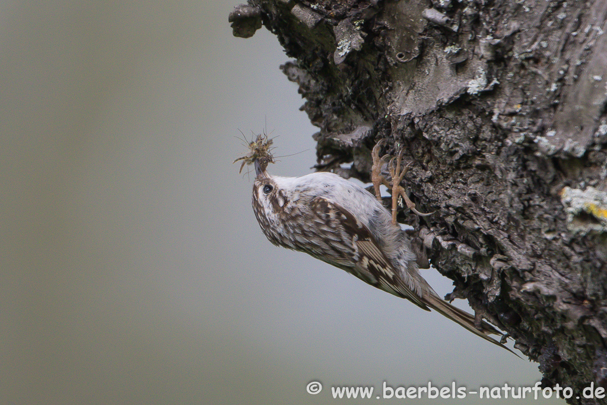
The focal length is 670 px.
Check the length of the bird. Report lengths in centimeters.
12.5 centimeters.

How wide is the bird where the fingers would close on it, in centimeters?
4.8 centimeters.

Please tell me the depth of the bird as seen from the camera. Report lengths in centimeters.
24.7 centimeters.

